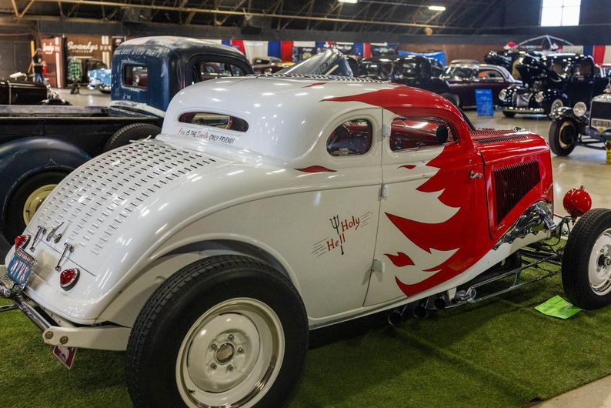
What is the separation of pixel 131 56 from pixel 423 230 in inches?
200

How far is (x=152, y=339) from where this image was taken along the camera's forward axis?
2.46m

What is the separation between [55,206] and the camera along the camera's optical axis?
3.35 m

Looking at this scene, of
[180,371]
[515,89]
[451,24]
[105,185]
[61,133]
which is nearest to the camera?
[180,371]

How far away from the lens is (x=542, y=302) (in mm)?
4549

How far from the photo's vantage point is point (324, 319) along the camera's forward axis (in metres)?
3.31

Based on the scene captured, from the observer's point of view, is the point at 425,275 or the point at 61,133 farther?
the point at 61,133

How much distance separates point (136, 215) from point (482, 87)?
18.1 metres

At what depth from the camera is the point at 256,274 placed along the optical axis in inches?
105

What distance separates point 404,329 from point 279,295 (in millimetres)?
1518

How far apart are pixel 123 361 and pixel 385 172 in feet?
5.94

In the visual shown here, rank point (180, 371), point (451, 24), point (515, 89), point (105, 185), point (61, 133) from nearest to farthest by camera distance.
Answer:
point (180, 371), point (105, 185), point (61, 133), point (515, 89), point (451, 24)

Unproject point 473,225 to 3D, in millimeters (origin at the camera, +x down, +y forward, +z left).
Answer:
(137, 3926, -1048)

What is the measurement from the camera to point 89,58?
91.2 ft

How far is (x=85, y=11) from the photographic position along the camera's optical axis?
2929 cm

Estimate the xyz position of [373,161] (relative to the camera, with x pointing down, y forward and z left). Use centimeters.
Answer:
(-23, 336, -36)

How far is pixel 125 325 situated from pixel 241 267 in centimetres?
63

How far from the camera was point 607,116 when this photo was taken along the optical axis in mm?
11004

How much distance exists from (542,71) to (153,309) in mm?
17061

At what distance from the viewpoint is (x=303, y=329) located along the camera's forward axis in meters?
2.89

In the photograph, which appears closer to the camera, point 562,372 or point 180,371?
point 180,371

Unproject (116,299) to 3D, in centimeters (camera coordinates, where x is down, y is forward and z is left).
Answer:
(41, 277, 82)
